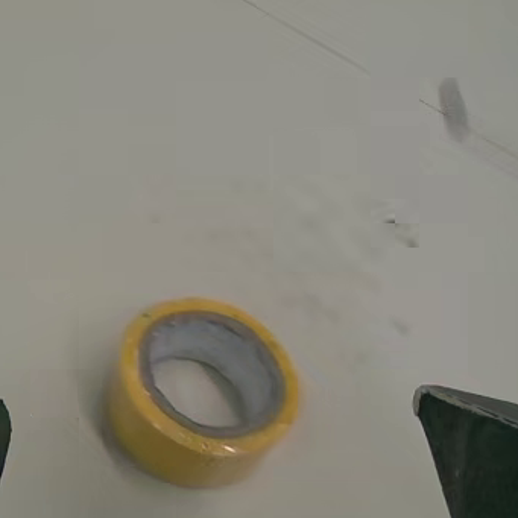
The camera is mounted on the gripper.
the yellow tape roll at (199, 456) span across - 4.2 centimeters
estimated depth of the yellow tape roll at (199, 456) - 12.9 centimeters
